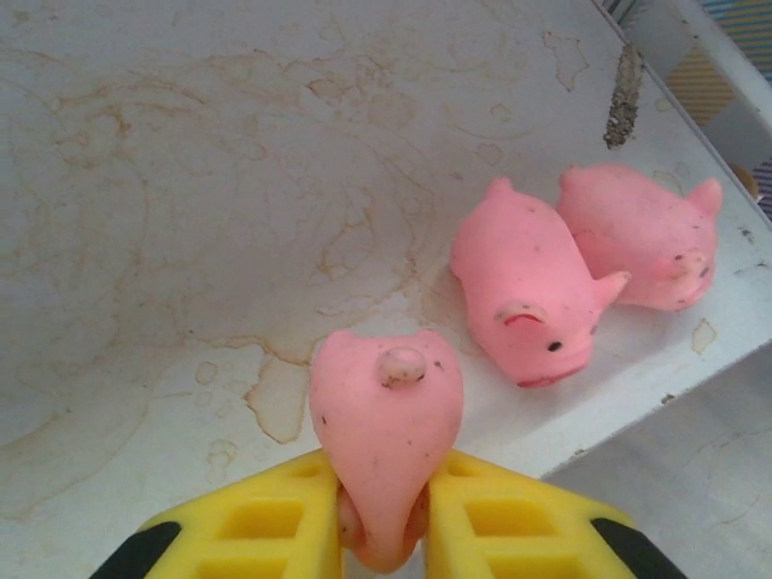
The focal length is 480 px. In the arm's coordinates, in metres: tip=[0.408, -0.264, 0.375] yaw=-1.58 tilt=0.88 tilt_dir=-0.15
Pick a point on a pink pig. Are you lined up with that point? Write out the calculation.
Pink pig: pixel (386, 423)
Spot straight below the gripper: (383, 470)
Error right in the picture ≈ -0.004 m
Error up in the picture ≈ 0.005 m
Picture right, in the arm's axes = (cos(yaw), sin(yaw)) = (cos(-1.58), sin(-1.58)) = (-0.009, -1.000)
Picture up, in the arm's axes = (-sin(yaw), cos(yaw)) = (1.000, -0.009)
Move = error right × picture right + error up × picture up = -0.004 × (-0.009, -1.000) + 0.005 × (1.000, -0.009) = (0.005, 0.004) m
New position = tip + move = (0.408, -0.264) + (0.005, 0.004) = (0.413, -0.260) m
Length of the move = √(0.005² + 0.004²) = 0.006 m
Lined up (within 0.02 m)? 0.006 < 0.02, so yes
